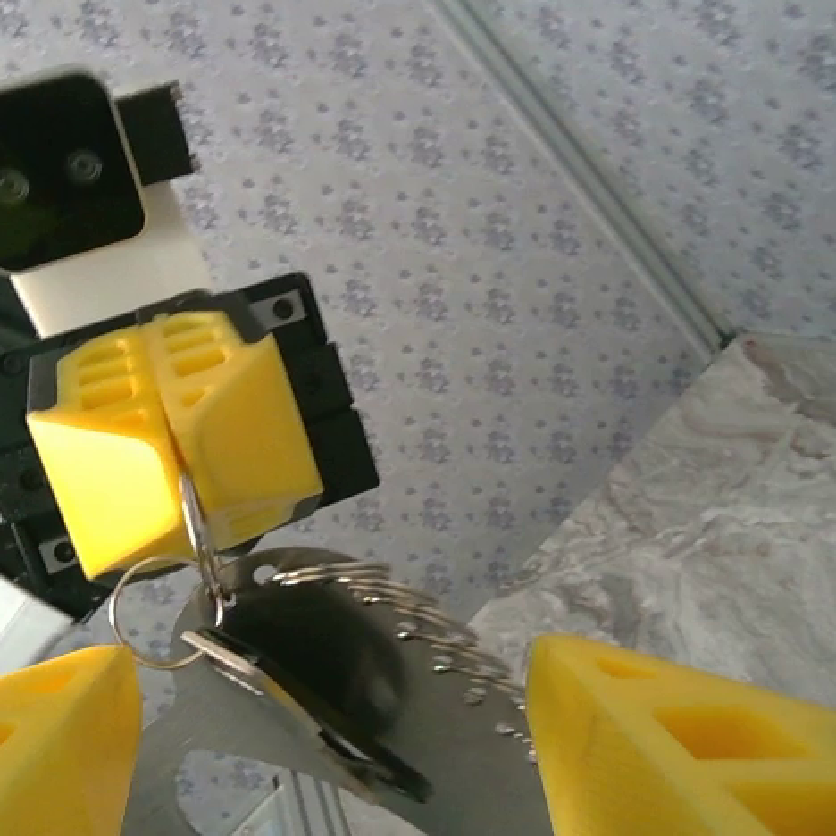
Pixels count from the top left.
1. Estimate the distance between the camera and the key located at (288, 685). Round it.
Around 12 cm.
2. how far to strafe and how far to raise or lower to aim at the key located at (288, 685)
Round it.
1 cm left, 2 cm down.
